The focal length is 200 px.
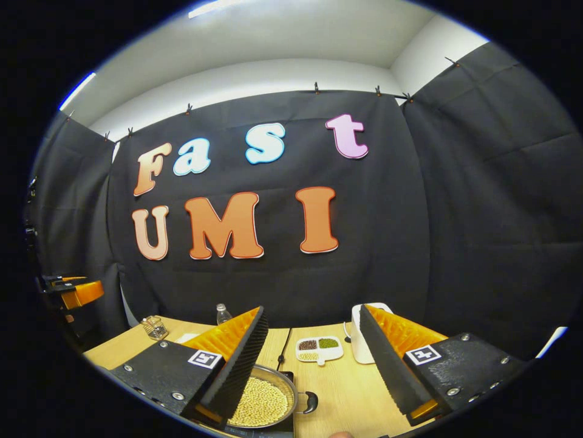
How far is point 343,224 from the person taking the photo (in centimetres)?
81.7

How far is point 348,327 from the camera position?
64.1 cm

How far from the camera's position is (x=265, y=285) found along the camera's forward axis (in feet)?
2.693

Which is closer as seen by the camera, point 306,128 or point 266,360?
point 266,360

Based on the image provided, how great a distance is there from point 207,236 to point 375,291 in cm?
82.9

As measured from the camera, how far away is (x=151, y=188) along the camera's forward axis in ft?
2.842

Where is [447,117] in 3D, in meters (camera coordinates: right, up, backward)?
(0.744, 0.586, -0.592)

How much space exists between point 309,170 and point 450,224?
0.712m

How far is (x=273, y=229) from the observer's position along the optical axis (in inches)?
32.78

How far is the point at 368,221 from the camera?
80.8 centimetres

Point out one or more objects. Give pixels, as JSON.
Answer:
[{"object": "light wooden table", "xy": [345, 395]}]

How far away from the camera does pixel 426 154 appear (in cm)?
78.4

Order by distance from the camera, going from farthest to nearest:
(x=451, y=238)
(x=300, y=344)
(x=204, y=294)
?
(x=204, y=294)
(x=451, y=238)
(x=300, y=344)

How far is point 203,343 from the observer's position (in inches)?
3.20

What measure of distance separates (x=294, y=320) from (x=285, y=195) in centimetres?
65.5

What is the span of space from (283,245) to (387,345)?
0.760 meters

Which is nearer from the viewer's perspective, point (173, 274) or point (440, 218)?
point (440, 218)

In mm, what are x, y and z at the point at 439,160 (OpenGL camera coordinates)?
(707, 330, -705)
